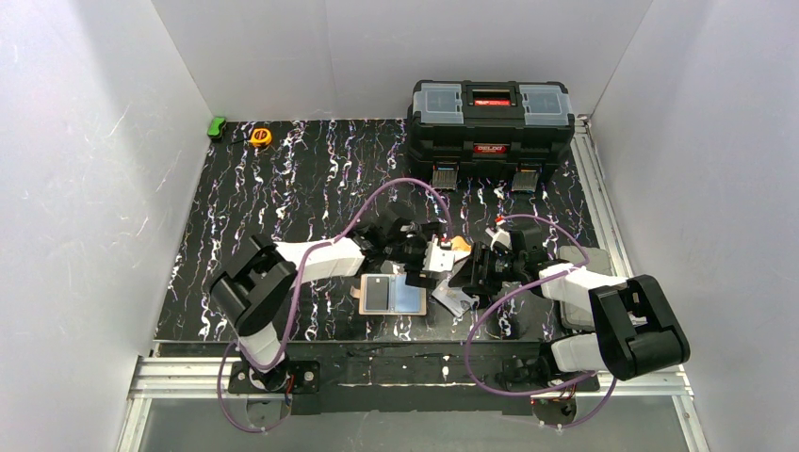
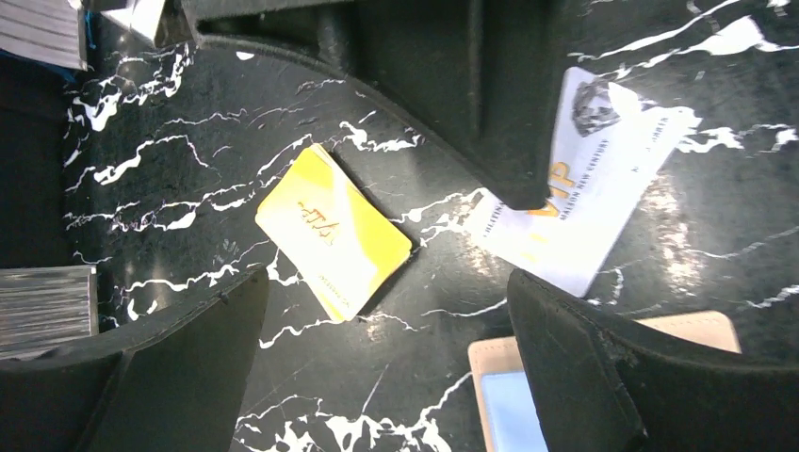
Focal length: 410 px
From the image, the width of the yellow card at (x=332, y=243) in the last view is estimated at 2.2 in.
